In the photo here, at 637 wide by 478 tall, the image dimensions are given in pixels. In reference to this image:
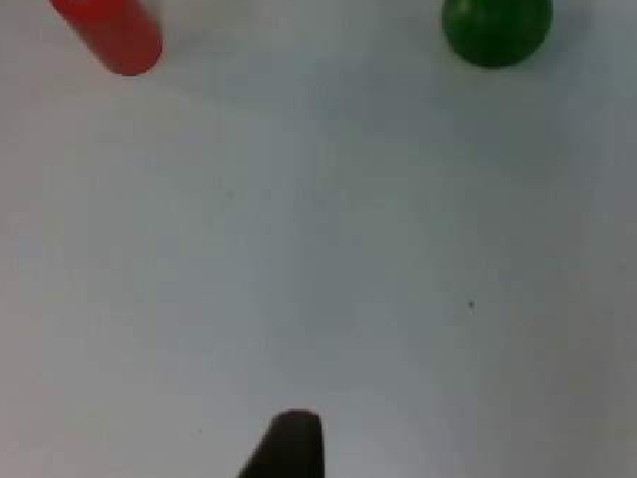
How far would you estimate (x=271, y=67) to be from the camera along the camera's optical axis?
0.384 meters

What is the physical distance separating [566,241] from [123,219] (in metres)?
0.187

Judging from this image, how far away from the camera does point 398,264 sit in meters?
0.364

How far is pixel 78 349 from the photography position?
0.369 meters

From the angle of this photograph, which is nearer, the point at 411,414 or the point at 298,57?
the point at 411,414

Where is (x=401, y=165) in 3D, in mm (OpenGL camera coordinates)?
(35, 32, -371)

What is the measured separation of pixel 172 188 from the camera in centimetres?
37.8

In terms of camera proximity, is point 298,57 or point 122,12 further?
point 298,57

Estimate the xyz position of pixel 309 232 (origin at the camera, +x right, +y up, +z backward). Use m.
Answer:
(-0.004, 0.003, -0.369)

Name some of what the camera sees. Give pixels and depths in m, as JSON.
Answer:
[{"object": "green ball", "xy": [496, 10], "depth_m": 0.342}, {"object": "cylinder", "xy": [105, 10], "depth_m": 0.333}]

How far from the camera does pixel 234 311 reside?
36.6 centimetres

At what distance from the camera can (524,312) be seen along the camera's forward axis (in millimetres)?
355

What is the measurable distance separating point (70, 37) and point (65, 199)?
0.241 feet

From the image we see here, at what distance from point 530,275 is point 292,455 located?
0.273 meters

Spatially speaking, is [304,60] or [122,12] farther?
[304,60]

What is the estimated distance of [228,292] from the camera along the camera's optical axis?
368 mm

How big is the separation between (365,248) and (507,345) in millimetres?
71

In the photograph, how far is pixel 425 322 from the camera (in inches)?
14.10
